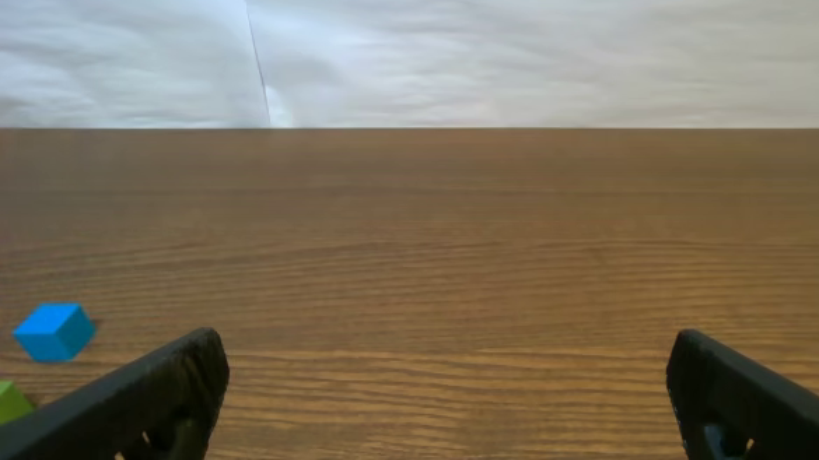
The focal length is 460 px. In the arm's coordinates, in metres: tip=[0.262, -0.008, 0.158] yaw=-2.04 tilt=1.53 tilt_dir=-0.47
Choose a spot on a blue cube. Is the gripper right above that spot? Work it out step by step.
Blue cube: pixel (53, 333)
Where the gripper would land: below the image
Error right in the image ≈ -0.254 m
Error up in the image ≈ 0.138 m
Image right, in the arm's axes = (cos(yaw), sin(yaw)) = (cos(-2.04), sin(-2.04)) = (-0.452, -0.892)
Image up, in the arm's axes = (-sin(yaw), cos(yaw)) = (0.892, -0.452)
Move = error right * image right + error up * image up = -0.254 * (-0.452, -0.892) + 0.138 * (0.892, -0.452) = (0.238, 0.164) m
New position = tip + move = (0.262, -0.008) + (0.238, 0.164) = (0.500, 0.156) m
Distance to move = sqrt(0.238^2 + 0.164^2) = 0.289 m
Lined up (within 0.02 m)? 0.289 >= 0.02, so no
